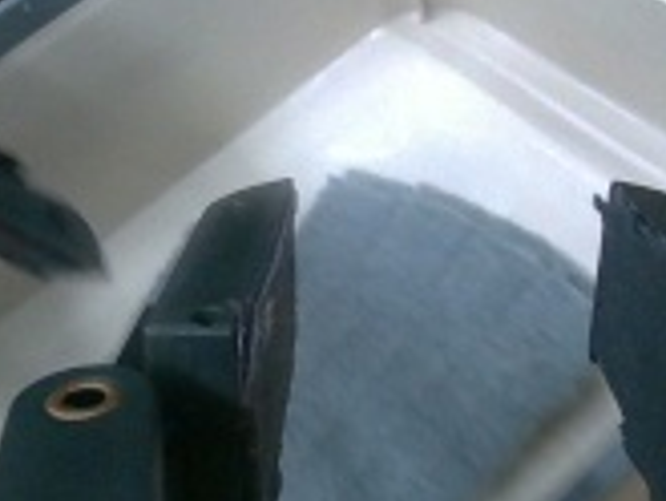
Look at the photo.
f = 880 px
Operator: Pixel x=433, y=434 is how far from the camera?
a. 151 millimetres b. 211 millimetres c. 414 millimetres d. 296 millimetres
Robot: b
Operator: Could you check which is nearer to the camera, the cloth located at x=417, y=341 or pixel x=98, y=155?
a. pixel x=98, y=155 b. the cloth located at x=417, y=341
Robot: b
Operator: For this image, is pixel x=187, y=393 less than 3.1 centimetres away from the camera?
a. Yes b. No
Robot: b
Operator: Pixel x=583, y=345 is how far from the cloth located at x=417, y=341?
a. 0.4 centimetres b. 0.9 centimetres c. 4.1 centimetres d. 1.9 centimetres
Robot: c
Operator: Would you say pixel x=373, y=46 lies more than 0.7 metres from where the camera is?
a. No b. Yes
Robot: a
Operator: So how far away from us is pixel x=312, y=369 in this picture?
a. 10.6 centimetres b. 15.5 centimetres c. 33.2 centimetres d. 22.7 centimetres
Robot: d
